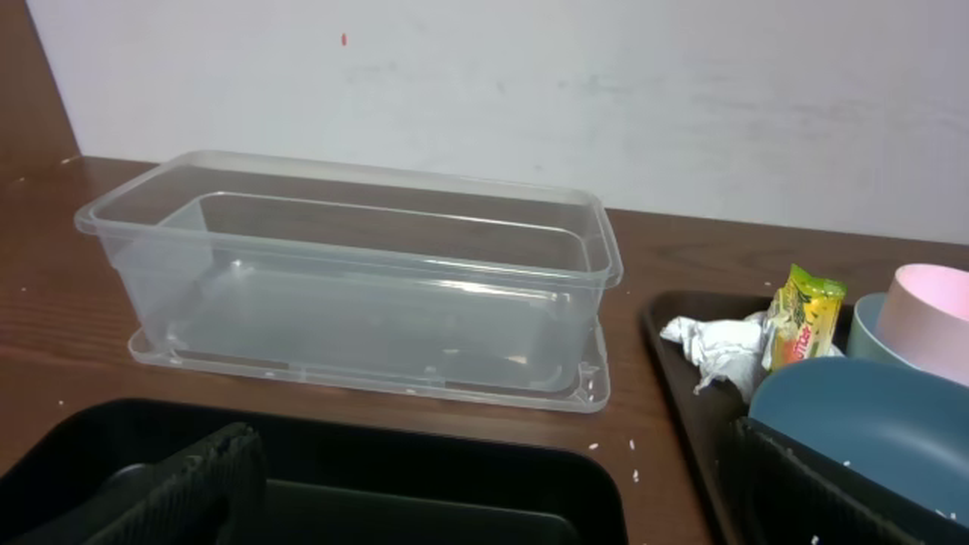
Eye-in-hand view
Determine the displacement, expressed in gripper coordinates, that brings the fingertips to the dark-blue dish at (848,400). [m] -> right by 0.231 m / down by 0.137 m / forward by 0.174 m
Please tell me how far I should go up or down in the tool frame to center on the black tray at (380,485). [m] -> down by 0.141 m
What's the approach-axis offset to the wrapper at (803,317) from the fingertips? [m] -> 0.229 m
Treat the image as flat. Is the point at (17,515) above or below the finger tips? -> below
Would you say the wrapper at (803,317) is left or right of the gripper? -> right
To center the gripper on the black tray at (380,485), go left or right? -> left
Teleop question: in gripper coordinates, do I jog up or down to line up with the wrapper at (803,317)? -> down
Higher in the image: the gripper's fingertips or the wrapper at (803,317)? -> the wrapper at (803,317)
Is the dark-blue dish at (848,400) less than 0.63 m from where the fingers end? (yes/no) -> yes
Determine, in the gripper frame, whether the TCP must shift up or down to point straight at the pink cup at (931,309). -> down
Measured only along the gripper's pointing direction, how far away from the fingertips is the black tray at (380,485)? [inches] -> 4.4 in
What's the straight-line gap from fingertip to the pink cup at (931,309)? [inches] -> 13.6 in
